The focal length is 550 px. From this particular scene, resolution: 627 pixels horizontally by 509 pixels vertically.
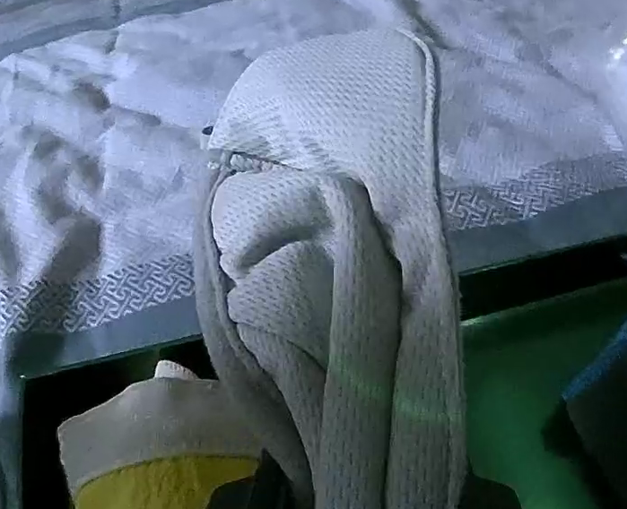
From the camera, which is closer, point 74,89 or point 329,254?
point 329,254

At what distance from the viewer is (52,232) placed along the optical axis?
26.8cm

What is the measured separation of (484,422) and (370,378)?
4.85 inches

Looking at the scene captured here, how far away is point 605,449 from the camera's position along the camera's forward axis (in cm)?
16.5

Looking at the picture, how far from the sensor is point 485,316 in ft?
0.729

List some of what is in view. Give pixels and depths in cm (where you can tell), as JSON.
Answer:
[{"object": "bed", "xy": [86, 99], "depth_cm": 36.2}, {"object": "grey mesh cloth", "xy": [355, 252]}, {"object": "green tray", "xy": [535, 359], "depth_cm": 21.1}]

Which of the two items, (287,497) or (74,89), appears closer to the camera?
(287,497)

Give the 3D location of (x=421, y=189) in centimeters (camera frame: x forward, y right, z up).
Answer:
(10.5, 2.0, 1.3)

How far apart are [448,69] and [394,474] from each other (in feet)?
1.019

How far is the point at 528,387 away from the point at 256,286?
0.455 ft

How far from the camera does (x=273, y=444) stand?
10.2 cm

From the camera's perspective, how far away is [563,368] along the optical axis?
206 millimetres

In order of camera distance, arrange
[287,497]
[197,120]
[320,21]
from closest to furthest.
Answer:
[287,497] < [197,120] < [320,21]

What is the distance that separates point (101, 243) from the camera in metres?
0.269

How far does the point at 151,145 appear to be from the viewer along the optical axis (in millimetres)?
315

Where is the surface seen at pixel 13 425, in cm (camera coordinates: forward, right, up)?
(20.4, -13.0, -6.9)

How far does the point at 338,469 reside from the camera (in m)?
0.086

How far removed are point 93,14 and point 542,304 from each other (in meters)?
0.488
